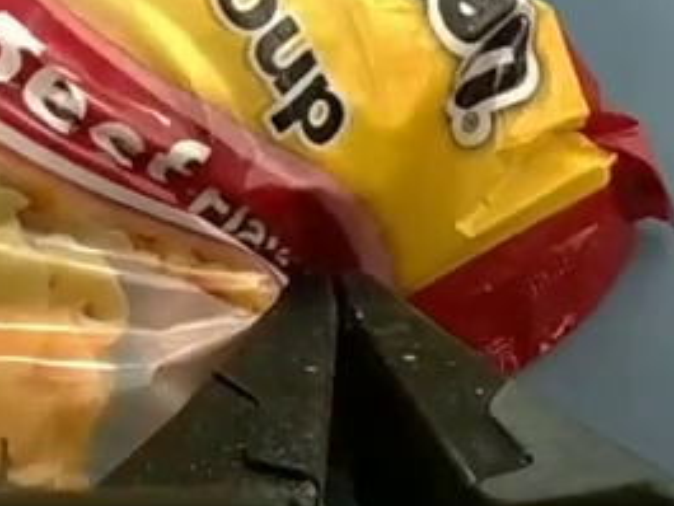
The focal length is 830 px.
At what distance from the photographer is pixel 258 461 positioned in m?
0.063

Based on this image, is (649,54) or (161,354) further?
(649,54)

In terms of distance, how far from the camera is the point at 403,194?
99 millimetres

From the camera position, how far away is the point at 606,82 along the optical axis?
124mm

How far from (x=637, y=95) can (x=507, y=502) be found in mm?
84

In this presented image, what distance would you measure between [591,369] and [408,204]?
0.032 metres

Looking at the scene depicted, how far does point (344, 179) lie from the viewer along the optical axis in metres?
0.096

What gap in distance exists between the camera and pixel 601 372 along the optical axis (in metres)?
0.107

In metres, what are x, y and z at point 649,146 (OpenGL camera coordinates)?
(0.044, 0.015, -0.120)

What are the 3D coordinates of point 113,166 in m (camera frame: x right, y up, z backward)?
(-0.024, 0.009, -0.089)

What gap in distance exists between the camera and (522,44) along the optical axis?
4.04 inches

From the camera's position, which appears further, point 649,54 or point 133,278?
point 649,54

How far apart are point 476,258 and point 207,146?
37 mm

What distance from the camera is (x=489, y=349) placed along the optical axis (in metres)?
0.107

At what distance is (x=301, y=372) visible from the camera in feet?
0.258

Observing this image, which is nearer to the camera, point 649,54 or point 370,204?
point 370,204

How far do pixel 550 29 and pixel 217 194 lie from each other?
1.87 inches

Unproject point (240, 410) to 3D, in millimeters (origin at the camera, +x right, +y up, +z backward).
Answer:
(-8, -13, -70)

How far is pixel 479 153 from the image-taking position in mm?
102

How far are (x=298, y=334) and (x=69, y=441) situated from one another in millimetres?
27
